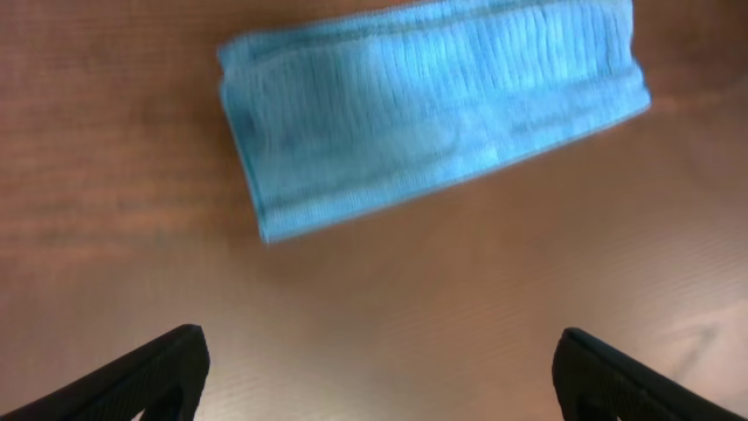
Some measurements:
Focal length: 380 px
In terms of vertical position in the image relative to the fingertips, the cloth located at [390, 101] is further up.
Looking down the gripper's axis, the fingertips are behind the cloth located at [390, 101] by 7 inches.
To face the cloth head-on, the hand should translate 0 inches to the right and 1 inch up.
